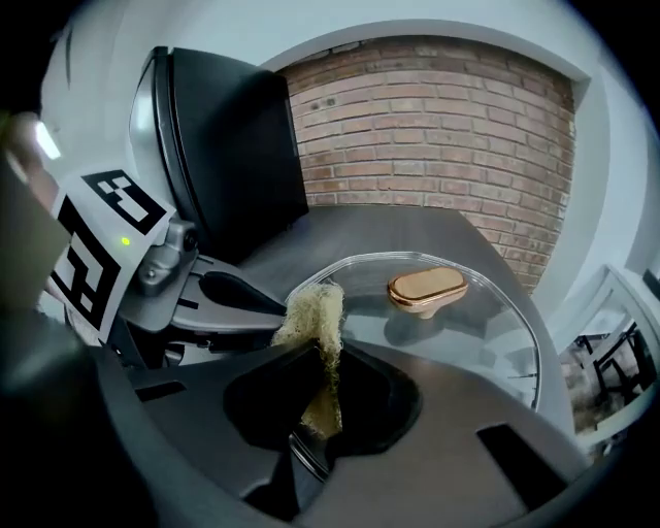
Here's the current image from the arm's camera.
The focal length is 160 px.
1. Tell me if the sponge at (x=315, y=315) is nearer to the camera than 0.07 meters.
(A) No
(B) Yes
A
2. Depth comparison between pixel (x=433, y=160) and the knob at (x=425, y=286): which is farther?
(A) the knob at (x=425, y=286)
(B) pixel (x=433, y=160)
B
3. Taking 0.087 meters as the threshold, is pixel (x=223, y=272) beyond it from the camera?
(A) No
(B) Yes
B
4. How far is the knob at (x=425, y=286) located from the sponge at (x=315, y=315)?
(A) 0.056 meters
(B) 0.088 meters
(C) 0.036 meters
B
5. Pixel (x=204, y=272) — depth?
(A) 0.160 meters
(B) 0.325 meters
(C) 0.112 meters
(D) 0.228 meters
C
